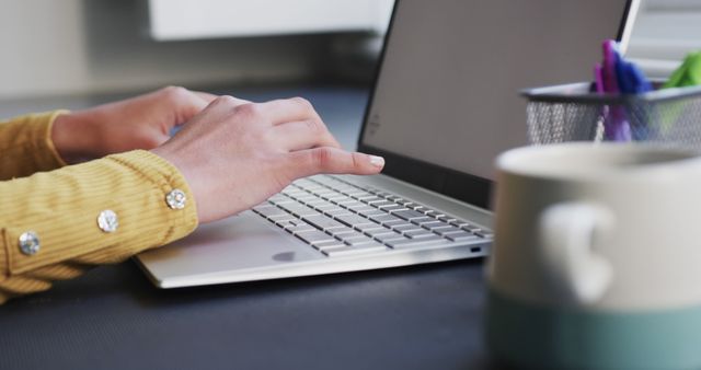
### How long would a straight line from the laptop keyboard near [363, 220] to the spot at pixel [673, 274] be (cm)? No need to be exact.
33 cm or so.

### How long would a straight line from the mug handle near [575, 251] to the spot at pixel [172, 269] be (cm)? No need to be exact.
30 cm or so.

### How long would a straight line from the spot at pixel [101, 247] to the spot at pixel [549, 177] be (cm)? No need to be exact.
33 cm or so.

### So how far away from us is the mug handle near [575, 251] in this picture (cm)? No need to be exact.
About 66 cm.

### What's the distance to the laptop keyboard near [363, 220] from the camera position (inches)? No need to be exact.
It's 38 in away.

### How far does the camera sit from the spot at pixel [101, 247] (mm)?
898 mm from the camera.

